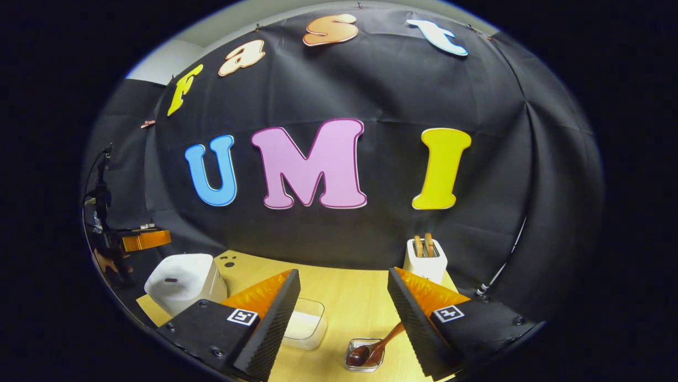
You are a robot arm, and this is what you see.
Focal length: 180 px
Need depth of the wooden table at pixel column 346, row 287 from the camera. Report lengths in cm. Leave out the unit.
52.8

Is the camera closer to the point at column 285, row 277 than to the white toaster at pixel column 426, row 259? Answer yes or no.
Yes

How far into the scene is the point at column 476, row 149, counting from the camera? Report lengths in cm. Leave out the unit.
41.9

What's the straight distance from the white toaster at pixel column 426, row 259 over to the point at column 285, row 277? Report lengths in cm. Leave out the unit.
44.9

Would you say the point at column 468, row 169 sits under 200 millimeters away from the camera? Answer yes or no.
No

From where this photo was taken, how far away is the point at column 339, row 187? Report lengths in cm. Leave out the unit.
51.9

